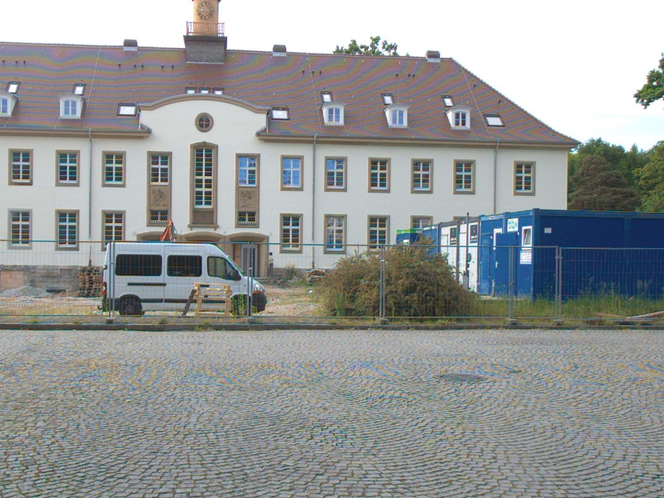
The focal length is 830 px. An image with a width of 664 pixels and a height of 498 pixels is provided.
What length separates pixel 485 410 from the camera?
8900 mm

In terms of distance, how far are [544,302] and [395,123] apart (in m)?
34.1

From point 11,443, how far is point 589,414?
5.74m

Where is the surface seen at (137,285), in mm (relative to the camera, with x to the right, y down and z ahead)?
(-6218, 1113, 26375)

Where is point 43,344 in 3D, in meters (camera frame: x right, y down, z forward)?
(-5.18, 1.64, 14.72)

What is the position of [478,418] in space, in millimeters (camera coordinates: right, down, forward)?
(1458, 1613, 8314)

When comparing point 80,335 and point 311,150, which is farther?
point 311,150

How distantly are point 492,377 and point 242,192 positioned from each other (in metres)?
44.8

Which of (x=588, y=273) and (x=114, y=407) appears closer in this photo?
(x=114, y=407)

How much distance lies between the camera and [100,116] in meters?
54.9

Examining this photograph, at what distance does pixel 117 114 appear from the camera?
55.3 metres

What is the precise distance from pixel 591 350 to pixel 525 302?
10047 mm

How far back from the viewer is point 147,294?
26.4m

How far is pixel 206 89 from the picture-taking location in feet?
193

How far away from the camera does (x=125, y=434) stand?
24.0ft

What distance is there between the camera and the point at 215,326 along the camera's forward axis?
20824 mm

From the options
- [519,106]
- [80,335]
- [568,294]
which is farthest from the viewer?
[519,106]

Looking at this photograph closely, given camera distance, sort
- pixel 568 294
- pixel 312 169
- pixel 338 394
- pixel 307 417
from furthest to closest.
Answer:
pixel 312 169
pixel 568 294
pixel 338 394
pixel 307 417

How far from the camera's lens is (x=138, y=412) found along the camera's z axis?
8365mm

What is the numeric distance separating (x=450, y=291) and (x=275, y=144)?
112ft

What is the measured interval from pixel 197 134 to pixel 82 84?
9.73m

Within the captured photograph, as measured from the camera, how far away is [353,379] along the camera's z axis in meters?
11.1

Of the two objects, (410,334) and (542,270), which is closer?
(410,334)
